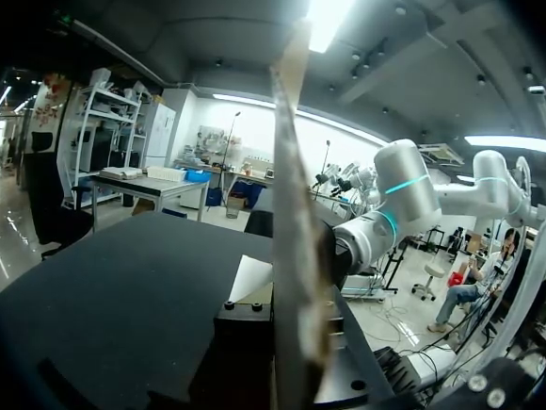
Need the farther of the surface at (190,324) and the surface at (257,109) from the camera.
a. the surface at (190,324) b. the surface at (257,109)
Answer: b.
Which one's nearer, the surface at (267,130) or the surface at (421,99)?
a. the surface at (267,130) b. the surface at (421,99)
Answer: b.
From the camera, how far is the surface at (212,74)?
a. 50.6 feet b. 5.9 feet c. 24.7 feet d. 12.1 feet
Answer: d.
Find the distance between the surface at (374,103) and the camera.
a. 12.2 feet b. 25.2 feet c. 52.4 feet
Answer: a.
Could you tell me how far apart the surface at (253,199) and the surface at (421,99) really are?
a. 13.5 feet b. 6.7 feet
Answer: a.
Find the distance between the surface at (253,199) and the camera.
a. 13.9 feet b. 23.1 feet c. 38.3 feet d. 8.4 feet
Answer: a.
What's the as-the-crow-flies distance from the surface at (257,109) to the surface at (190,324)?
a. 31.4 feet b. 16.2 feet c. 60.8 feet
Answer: b.
